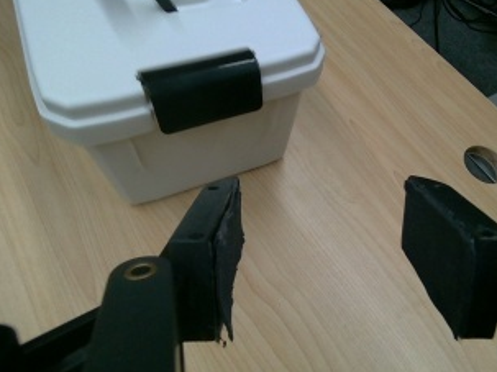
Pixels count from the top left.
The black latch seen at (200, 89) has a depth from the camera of 8 inches.
